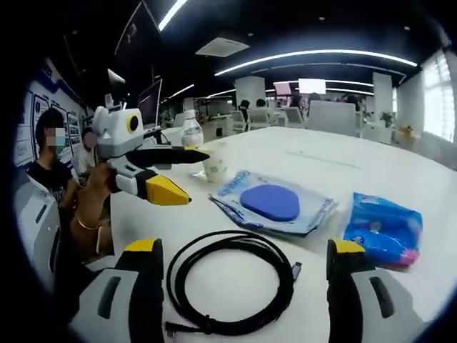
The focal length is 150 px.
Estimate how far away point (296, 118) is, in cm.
231.7
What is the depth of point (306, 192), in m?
0.252
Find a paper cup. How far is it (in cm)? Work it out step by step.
Location: (215, 166)
Endpoints: (202, 162), (224, 162)
Size in the image = 224 - 202 = 22 px
Physical size ≈ 4.9 cm
Depth = focal length * physical size / size in the image = 150 * 4.9 / 22 = 33.4 cm
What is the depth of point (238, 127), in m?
3.443
